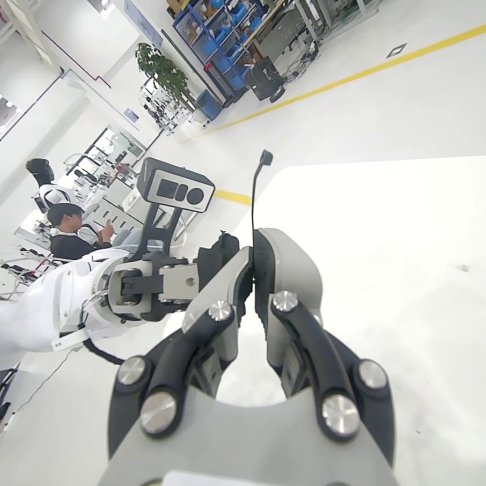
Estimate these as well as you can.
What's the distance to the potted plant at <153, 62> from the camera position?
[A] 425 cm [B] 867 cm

[A]

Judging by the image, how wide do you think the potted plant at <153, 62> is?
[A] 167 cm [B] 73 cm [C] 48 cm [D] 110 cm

[C]

